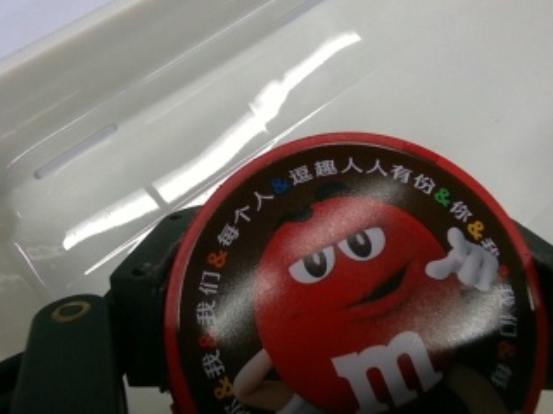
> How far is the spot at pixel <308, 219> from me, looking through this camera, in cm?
Roughly 6.9 cm.
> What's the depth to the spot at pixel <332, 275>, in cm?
Its depth is about 6.7 cm.
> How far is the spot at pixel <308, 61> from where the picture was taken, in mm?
I'd estimate 162 mm.
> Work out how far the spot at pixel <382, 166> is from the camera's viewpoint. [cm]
Somewhere near 7.0 cm.
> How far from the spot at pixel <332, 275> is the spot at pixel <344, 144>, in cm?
My estimate is 2.5 cm.
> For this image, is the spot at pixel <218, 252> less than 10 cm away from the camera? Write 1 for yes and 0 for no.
1
